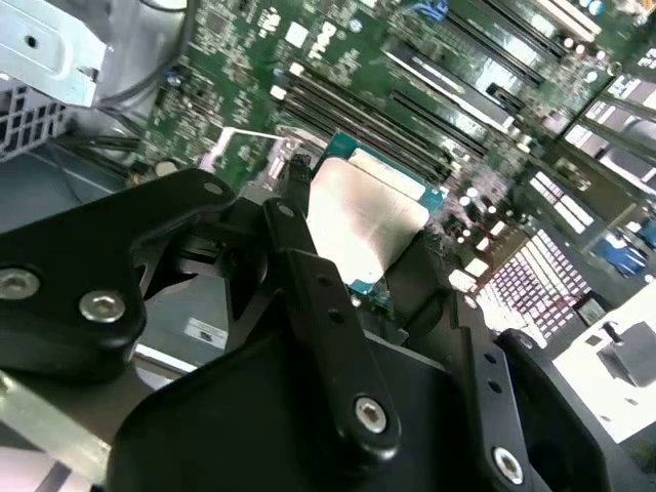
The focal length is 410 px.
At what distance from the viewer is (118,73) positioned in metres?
0.320

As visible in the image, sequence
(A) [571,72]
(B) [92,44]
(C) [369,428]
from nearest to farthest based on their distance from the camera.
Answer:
(C) [369,428]
(B) [92,44]
(A) [571,72]

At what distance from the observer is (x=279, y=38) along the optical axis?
0.290m

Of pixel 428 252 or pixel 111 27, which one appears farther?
pixel 111 27

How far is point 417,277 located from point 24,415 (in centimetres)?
11.1

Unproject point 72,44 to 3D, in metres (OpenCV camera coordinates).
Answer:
(-0.140, -0.110, 0.221)

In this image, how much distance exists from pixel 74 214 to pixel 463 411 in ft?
0.272

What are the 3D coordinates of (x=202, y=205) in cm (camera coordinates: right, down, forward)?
(-3.0, -0.9, 9.7)

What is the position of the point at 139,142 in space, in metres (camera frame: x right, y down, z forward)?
(-0.160, -0.087, 0.347)

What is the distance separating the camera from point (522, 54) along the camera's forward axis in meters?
0.289

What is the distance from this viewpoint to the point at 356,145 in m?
0.134

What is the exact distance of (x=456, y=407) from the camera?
0.080 metres

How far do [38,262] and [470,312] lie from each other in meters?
0.099

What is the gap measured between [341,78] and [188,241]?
0.790 ft

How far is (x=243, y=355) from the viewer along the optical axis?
0.072m

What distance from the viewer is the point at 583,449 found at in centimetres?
8.0

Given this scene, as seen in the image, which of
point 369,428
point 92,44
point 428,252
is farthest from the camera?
point 92,44

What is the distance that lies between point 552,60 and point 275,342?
313 millimetres

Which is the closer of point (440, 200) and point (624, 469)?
point (624, 469)

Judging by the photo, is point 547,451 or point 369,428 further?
point 547,451

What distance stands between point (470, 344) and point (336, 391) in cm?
4.5

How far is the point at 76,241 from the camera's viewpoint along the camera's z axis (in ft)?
0.236

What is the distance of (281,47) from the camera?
29.3 cm
